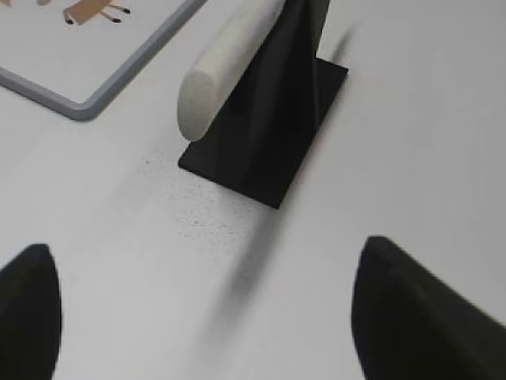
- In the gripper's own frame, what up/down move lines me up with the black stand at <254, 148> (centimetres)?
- 8.3 cm down
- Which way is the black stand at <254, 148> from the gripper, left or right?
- right
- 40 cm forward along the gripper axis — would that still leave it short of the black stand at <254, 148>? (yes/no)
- no
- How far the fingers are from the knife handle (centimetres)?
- 16.2 cm
